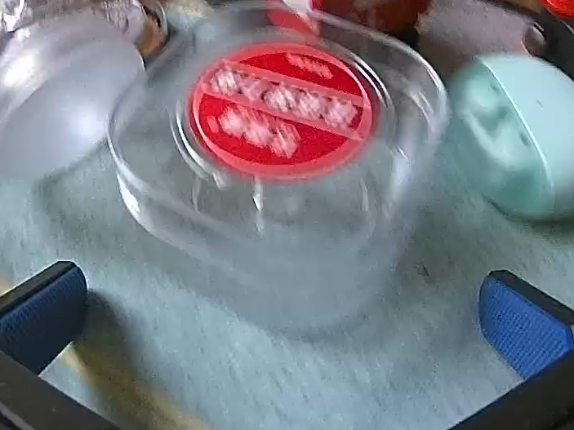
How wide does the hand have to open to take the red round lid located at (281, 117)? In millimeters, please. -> 46
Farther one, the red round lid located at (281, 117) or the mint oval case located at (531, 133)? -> mint oval case
